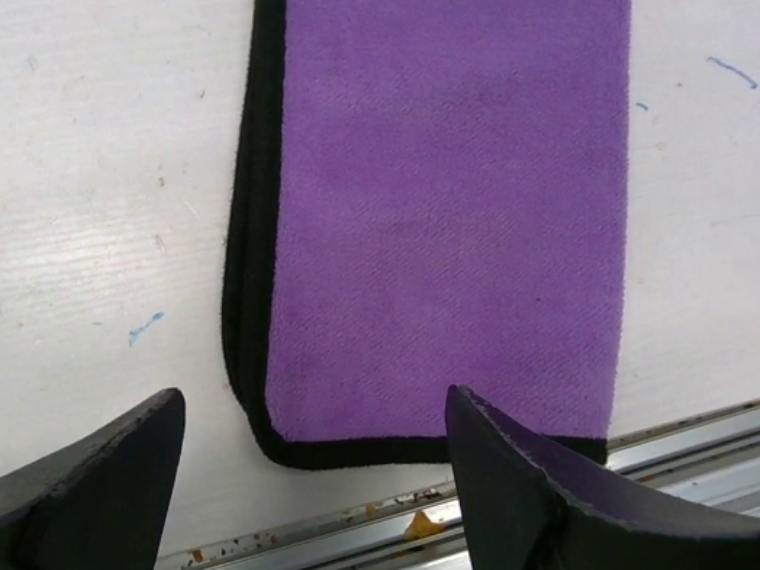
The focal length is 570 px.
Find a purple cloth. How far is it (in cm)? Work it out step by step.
Location: (451, 222)
Edges: (280, 193), (625, 200)
Size in pixels = √((625 - 280)² + (200 - 193)²) = 345 px
Real size ≈ 13.6 cm
Depth = focal length × real size / size in pixels = 570 × 13.6 / 345 = 22.5 cm
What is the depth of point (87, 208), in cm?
20.4
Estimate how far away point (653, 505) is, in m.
0.076
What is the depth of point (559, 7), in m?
0.226
